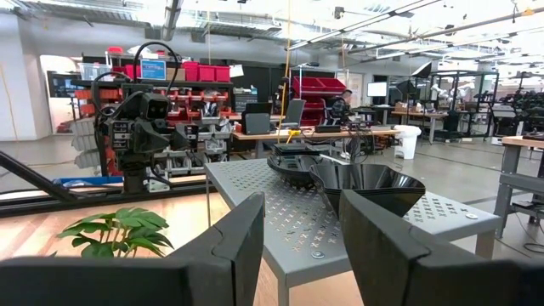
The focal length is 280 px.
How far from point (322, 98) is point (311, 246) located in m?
4.009

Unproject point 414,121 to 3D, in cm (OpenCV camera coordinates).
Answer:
(274.5, -65.9, 537.6)

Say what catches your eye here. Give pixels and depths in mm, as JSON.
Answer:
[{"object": "deep plates", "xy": [365, 183], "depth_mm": 297}]

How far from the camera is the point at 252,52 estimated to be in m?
4.691

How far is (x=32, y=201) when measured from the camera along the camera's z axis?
624mm

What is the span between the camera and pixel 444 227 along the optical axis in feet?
0.802

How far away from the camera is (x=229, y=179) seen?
371 millimetres

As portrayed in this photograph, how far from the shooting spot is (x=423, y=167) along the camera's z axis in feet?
12.894

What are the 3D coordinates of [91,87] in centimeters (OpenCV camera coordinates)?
(-147.2, -54.7, 221.5)

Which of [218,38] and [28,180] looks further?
[218,38]

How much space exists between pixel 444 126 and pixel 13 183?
6.554 metres

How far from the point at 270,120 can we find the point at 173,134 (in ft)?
5.964

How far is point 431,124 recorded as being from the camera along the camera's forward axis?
207.98 inches

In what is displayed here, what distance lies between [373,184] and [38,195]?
0.760 m

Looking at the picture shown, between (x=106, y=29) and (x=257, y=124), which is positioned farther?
(x=106, y=29)

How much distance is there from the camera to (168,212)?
0.628 metres

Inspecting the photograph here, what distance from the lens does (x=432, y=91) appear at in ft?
16.843

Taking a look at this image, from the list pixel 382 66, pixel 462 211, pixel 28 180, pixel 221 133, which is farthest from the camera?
pixel 382 66
